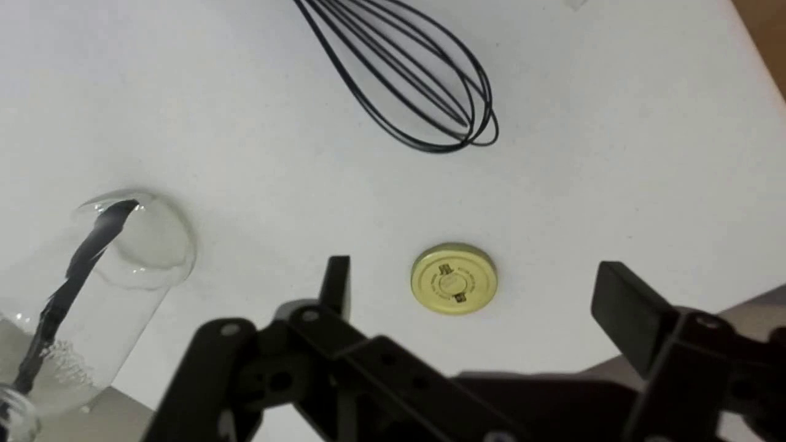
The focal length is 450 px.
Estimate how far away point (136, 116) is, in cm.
31.0
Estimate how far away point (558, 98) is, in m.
0.279
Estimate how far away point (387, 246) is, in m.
0.353
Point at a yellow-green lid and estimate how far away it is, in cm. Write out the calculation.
Position in the image: (454, 279)
Edges: (410, 279), (498, 279)
Apparent size = 498 - 410 = 88 px
Physical size ≈ 6.8 cm
Distance = focal length · physical size / apparent size = 450 · 6.8 / 88 = 34.8 cm
